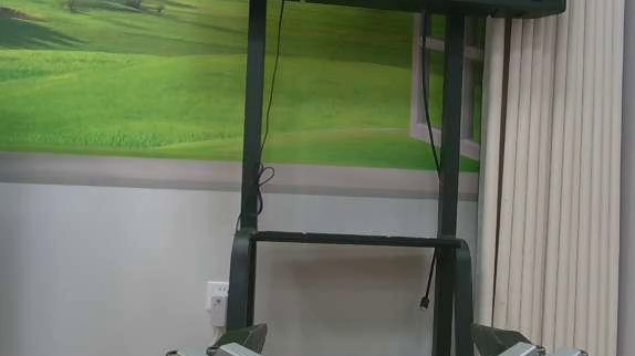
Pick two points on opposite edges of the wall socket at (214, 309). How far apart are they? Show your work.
Real span ~ 12.2 cm
Edge pixels: (213, 326), (218, 282)
Apparent span = sqrt((218 - 213)**2 + (326 - 282)**2) = 44 px
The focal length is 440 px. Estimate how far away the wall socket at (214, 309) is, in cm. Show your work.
Distance from the camera = focal length * real span / apparent span = 440 * 12.2 / 44 = 122.0 cm
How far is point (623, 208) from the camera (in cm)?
115.8
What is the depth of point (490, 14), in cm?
106.8
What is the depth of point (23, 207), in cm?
118.6
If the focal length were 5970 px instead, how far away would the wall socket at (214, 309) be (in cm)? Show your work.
Distance from the camera = focal length * real span / apparent span = 5970 * 12.2 / 44 = 1655.3 cm
